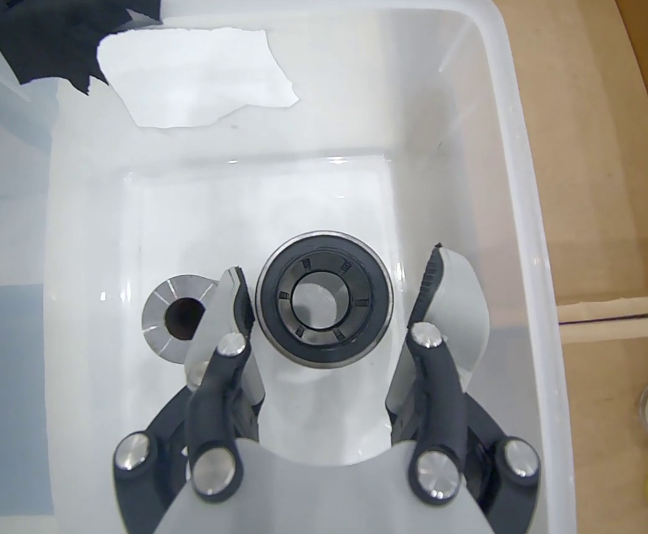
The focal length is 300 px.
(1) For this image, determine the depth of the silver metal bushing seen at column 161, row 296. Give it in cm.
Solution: Around 12.9 centimetres
